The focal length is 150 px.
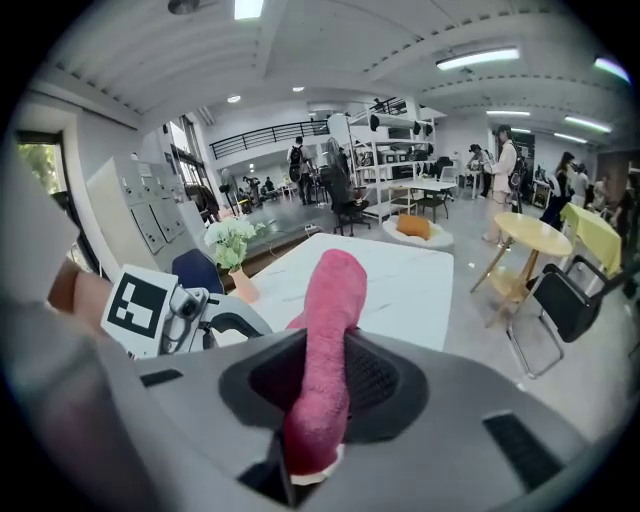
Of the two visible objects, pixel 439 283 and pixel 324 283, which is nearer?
pixel 324 283

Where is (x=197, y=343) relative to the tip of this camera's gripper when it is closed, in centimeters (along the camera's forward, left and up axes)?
(1.8, 13.8, -4.8)

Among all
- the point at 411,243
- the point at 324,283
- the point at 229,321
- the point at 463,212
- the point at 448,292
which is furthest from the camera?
the point at 463,212

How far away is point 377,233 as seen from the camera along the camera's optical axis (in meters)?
2.355

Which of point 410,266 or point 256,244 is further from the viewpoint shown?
point 256,244

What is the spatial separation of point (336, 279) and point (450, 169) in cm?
445.3

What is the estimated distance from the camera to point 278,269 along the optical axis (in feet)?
2.128

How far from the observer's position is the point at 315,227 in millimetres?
2591

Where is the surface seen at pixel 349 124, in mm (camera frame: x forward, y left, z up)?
(2193, -420, 2317)

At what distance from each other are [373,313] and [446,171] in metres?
4.181

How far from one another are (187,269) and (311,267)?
1243 millimetres

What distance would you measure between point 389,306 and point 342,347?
0.341m

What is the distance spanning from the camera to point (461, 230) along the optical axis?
193.6 centimetres

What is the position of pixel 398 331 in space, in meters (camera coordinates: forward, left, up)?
(0.312, -0.170, -0.181)

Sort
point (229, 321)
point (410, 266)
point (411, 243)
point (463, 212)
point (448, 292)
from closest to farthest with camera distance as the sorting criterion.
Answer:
point (229, 321), point (448, 292), point (410, 266), point (411, 243), point (463, 212)

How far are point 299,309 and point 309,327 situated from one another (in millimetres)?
370

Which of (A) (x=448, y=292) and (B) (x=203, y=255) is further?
(B) (x=203, y=255)

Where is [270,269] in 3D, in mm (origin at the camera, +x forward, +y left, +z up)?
(662, 252, -70)

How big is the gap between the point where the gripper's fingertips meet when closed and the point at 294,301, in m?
0.385

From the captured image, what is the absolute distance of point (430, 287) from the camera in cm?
39.1

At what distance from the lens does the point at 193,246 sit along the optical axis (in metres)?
1.562

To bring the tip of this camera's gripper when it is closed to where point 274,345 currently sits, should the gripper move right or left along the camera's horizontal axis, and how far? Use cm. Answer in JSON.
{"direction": "left", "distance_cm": 2.2}

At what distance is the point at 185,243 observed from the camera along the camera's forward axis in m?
1.409

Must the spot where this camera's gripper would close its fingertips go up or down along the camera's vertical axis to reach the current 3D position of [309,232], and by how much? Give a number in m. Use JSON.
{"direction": "up", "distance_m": 0.412}

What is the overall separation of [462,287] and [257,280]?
170.1cm

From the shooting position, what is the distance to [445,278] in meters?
0.402

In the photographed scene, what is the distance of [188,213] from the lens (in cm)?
161.9
